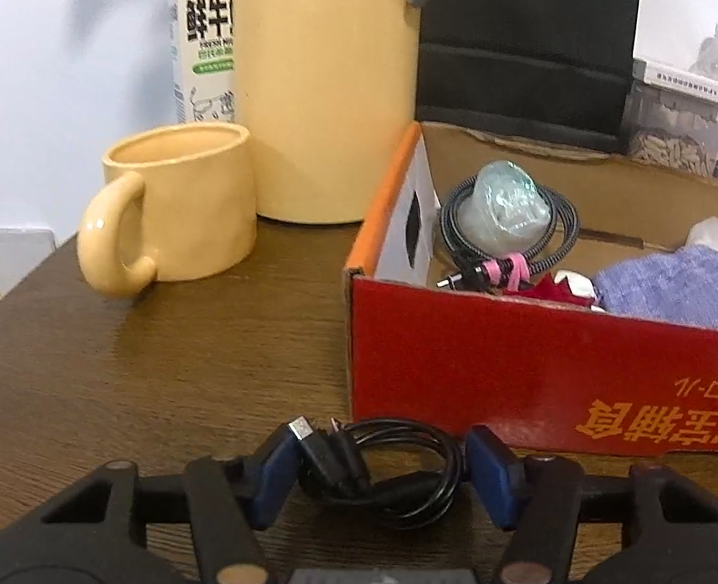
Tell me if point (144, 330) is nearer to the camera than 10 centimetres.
no
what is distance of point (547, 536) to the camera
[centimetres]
The depth is 6.8 centimetres.
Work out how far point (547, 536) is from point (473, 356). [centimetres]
Around 8.7 centimetres, point to point.
